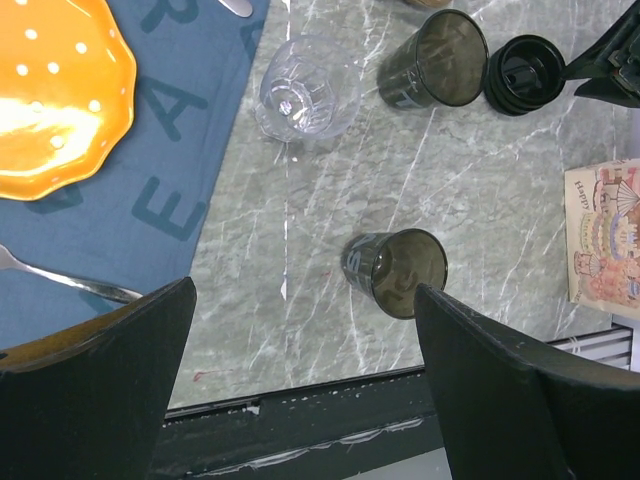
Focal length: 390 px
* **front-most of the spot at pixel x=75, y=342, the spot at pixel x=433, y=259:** the spot at pixel x=75, y=342
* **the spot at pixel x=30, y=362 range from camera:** 72 mm
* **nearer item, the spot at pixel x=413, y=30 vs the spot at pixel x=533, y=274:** the spot at pixel x=413, y=30
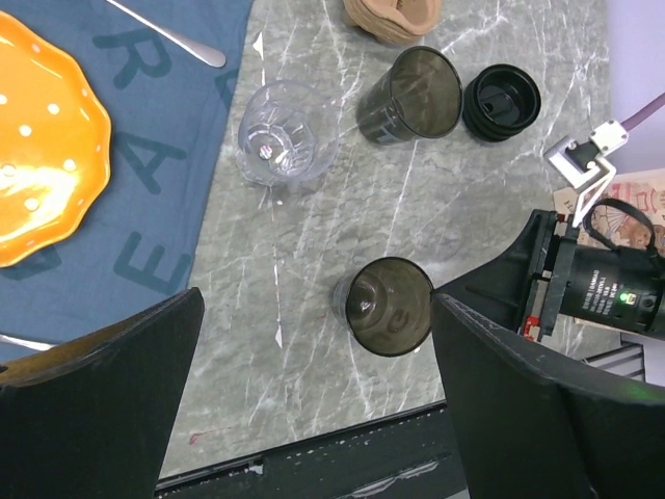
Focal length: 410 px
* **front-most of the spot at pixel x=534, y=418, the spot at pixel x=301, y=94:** the spot at pixel x=534, y=418
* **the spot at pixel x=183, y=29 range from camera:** 382 mm
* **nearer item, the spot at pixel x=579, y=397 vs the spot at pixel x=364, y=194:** the spot at pixel x=579, y=397
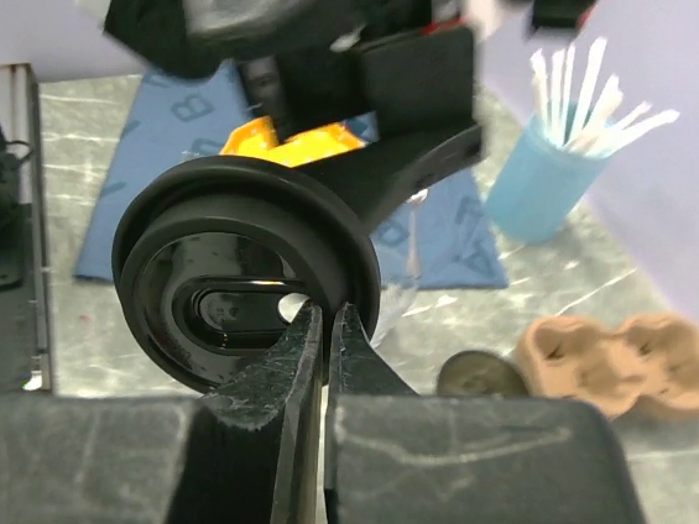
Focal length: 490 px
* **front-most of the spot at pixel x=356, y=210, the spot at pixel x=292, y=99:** the spot at pixel x=356, y=210
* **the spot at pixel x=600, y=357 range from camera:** 504 mm
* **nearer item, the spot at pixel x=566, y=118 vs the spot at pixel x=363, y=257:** the spot at pixel x=363, y=257
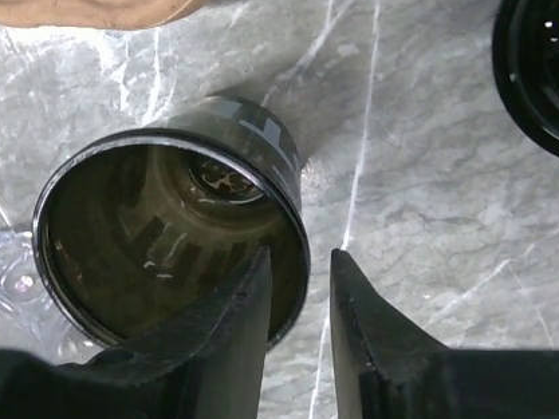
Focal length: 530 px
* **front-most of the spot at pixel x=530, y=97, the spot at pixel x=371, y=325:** the spot at pixel x=371, y=325
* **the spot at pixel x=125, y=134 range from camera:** 152 mm
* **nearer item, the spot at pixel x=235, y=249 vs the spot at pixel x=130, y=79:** the spot at pixel x=235, y=249
